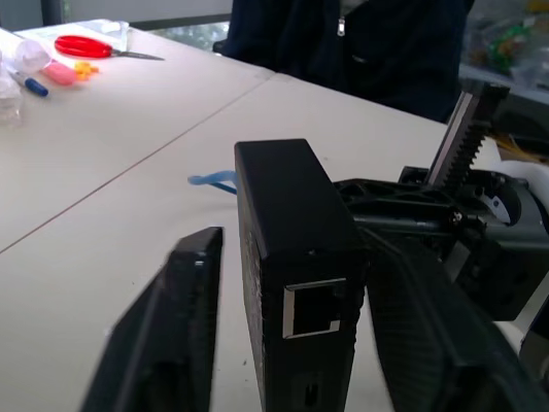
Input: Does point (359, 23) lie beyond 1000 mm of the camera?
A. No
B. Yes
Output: A
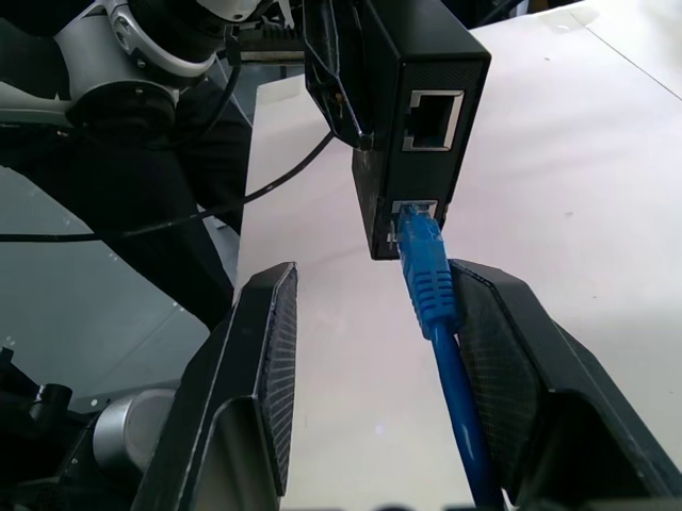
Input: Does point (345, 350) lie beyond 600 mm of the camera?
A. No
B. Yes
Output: A
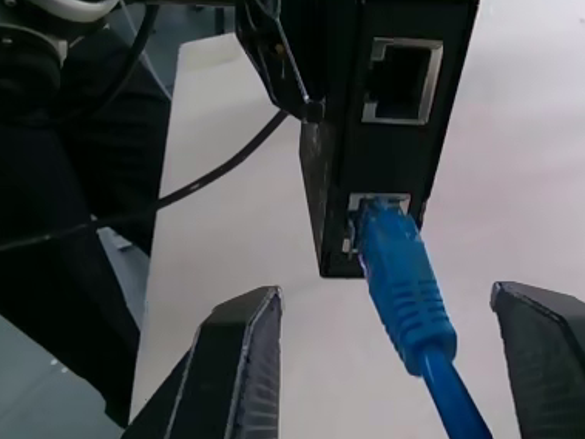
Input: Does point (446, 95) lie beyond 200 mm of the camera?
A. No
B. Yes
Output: A
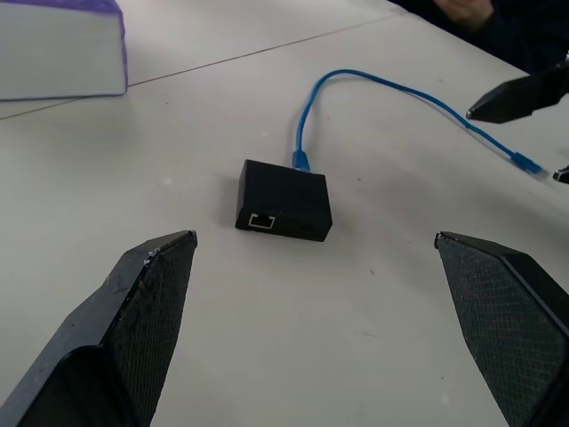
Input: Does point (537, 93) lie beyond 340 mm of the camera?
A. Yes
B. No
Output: B
